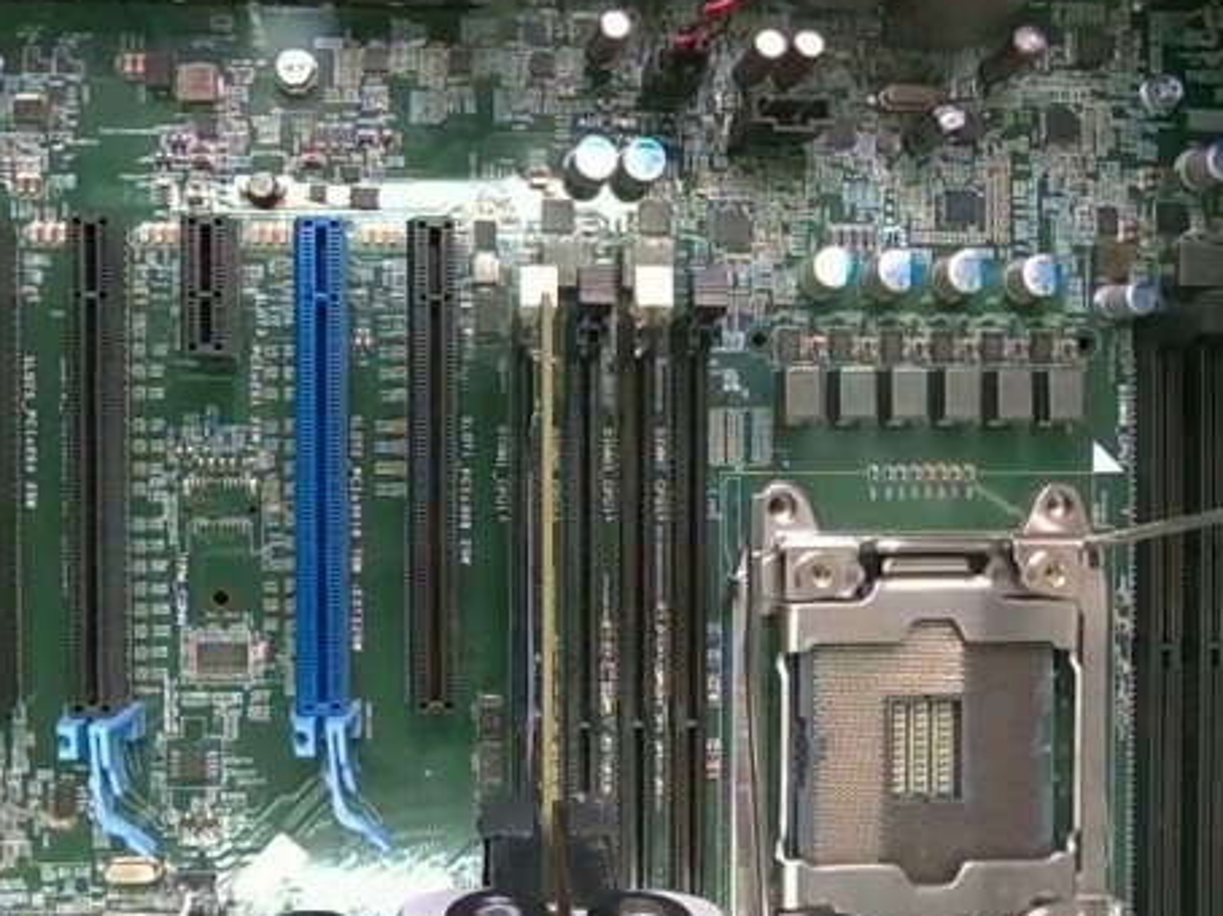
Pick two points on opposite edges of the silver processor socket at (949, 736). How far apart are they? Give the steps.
Real size ~ 7.4 cm
Edges: (736, 736), (1105, 736)
Size in pixels = 1105 - 736 = 369 px
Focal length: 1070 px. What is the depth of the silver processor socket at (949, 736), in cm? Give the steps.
Depth = focal length * real size / size in pixels = 1070 * 7.4 / 369 = 21.5 cm
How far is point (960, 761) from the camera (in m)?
0.205
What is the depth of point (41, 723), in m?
0.197
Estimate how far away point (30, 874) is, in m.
0.196
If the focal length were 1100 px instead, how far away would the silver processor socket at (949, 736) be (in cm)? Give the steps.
Depth = focal length * real size / size in pixels = 1100 * 7.4 / 369 = 22.1 cm
